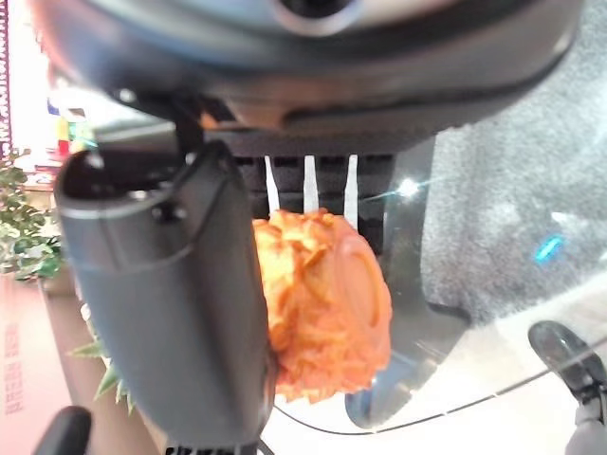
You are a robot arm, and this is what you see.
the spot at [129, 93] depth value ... 0.046 m
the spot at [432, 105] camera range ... 0.052 m
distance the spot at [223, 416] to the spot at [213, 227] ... 0.045 m
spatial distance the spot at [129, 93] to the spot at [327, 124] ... 0.034 m
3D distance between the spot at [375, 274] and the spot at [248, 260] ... 0.075 m
